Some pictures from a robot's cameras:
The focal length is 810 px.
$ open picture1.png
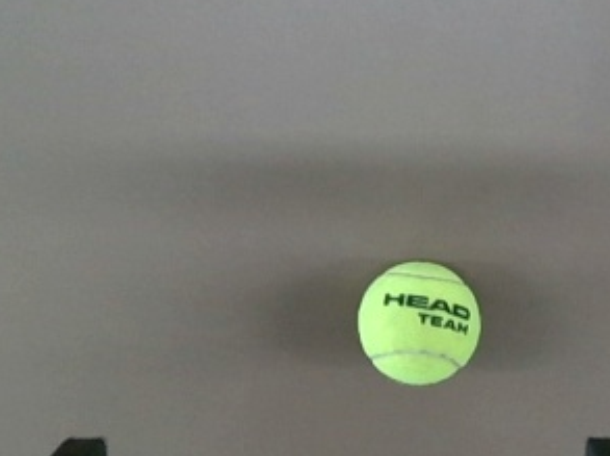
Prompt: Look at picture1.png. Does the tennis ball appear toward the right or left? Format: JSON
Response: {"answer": "right"}

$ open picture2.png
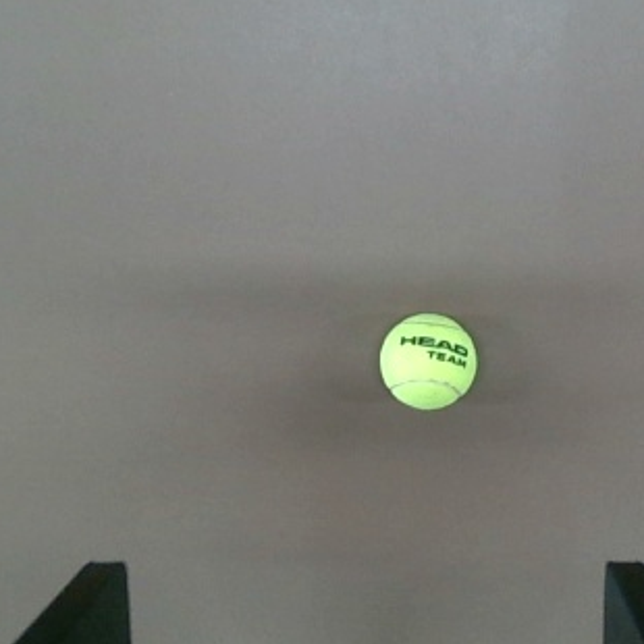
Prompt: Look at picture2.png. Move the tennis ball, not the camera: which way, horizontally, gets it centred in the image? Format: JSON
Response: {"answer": "left"}

